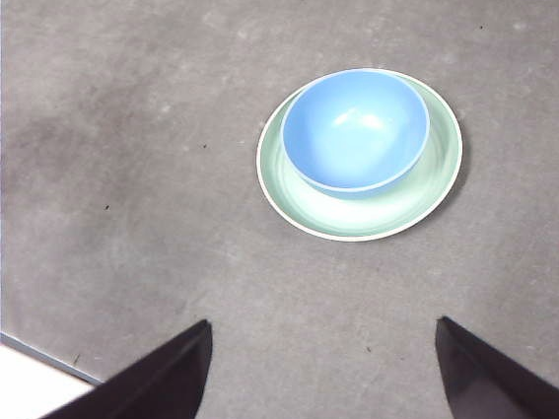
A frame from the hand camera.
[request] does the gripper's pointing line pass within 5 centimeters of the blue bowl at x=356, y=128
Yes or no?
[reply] Yes
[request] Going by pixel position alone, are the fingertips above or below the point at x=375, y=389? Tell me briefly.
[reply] In the camera image, the fingertips are above the point at x=375, y=389.
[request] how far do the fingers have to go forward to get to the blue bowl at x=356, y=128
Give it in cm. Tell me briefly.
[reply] Roughly 38 centimeters ahead of the tips.
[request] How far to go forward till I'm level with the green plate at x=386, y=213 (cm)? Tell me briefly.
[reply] 30 centimeters in the pointing direction.
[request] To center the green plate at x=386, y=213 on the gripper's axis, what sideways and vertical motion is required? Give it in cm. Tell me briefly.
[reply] Move 6 centimeters right and 7 centimeters down.
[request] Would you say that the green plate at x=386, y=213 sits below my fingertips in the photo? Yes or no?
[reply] No.
